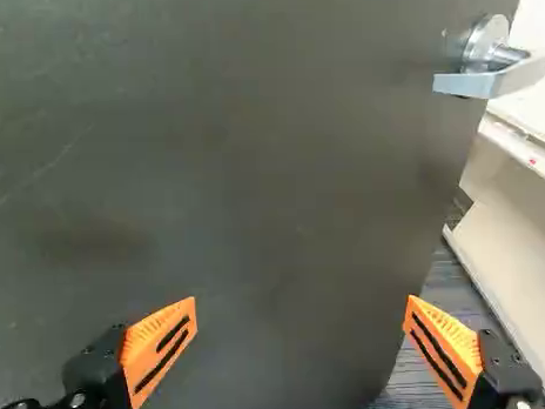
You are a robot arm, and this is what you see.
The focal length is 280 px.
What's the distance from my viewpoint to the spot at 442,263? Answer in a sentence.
From where the picture was taken, the spot at 442,263 is about 1334 millimeters away.
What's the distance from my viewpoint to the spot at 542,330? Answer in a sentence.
From where the picture was taken, the spot at 542,330 is about 849 millimeters away.
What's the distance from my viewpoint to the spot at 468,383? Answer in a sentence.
From where the picture was taken, the spot at 468,383 is about 103 millimeters away.
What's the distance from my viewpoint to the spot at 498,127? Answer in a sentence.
From where the picture was taken, the spot at 498,127 is about 979 millimeters away.
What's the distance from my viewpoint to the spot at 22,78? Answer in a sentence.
From where the picture was taken, the spot at 22,78 is about 147 millimeters away.
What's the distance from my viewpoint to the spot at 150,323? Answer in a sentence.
From where the picture was taken, the spot at 150,323 is about 143 millimeters away.
